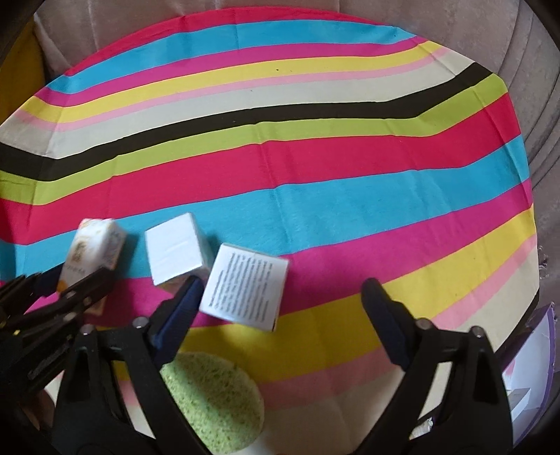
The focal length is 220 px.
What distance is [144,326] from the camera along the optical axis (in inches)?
2.53

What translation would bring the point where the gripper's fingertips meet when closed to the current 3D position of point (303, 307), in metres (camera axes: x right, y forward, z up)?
(0.013, 0.009, -0.023)

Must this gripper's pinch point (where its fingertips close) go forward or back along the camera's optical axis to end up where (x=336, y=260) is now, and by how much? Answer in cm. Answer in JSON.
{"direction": "forward", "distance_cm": 2.7}

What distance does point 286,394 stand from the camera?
0.106 meters

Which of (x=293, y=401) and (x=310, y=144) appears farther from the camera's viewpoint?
(x=310, y=144)

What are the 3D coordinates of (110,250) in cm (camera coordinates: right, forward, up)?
(-13.0, 12.3, -2.3)

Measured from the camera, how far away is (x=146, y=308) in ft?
0.425

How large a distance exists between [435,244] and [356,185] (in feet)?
0.318

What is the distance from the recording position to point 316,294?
143mm

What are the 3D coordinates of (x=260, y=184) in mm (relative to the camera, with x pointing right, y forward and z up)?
(-20, 194, 32)

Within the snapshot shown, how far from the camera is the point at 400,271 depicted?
15.2 cm

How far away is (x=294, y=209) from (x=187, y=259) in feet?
0.327

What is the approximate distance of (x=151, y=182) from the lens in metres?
0.195

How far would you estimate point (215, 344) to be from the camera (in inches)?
4.78

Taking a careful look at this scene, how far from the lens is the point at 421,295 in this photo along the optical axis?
0.140m

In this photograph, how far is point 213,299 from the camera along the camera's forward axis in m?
0.100

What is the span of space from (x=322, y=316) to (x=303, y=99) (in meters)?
0.282

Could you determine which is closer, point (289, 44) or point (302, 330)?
point (302, 330)

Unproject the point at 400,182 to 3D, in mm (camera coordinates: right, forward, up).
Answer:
(125, 202, 39)

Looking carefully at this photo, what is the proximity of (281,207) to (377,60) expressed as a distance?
1.229 feet

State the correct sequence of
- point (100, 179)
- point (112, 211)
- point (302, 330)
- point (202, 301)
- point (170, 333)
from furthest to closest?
point (100, 179) > point (112, 211) > point (302, 330) > point (202, 301) > point (170, 333)

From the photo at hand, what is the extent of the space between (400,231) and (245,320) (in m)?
0.148

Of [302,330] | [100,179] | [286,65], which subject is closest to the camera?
[302,330]

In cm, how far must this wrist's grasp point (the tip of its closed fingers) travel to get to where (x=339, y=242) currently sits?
5.9

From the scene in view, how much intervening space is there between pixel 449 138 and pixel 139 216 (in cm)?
41.9

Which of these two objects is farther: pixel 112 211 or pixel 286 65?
pixel 286 65

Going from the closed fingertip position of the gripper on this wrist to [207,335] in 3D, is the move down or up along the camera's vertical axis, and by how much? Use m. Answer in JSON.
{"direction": "down", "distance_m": 0.041}
